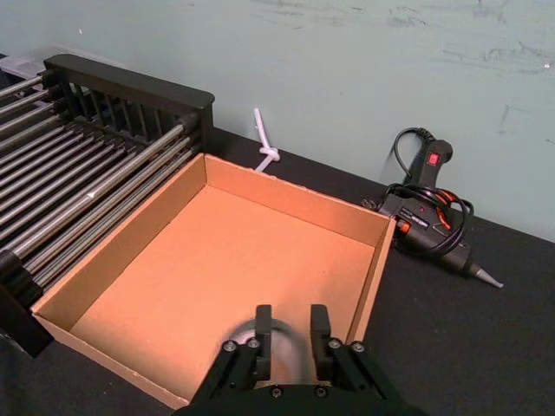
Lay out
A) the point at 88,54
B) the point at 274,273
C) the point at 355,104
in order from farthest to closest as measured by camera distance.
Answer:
1. the point at 88,54
2. the point at 355,104
3. the point at 274,273

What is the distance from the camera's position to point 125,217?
28.0cm

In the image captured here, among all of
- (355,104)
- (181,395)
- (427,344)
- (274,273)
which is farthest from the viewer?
(355,104)

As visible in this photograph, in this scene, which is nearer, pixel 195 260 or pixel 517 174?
pixel 195 260

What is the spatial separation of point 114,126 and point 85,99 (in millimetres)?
50

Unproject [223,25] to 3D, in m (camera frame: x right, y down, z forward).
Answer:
(-0.062, -0.206, 0.371)

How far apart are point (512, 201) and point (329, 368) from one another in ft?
0.996

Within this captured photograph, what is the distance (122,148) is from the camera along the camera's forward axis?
0.390m

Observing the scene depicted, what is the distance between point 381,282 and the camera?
294 millimetres

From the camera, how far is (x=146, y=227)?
0.969 feet

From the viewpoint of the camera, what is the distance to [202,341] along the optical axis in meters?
0.247

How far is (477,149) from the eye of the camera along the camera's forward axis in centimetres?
33.3

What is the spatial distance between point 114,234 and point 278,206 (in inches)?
5.98

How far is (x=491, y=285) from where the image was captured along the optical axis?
0.298 m

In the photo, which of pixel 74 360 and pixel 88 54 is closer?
pixel 74 360

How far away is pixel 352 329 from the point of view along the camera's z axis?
0.243 meters

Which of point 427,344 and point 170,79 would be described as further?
point 170,79

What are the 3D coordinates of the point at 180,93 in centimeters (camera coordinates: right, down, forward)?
(-9.8, -11.9, 33.6)

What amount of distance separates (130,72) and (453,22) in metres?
0.313

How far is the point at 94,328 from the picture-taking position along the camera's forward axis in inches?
9.82

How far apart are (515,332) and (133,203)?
1.061 ft

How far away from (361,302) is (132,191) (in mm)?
205

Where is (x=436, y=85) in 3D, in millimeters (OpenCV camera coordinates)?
(145, -119, 314)
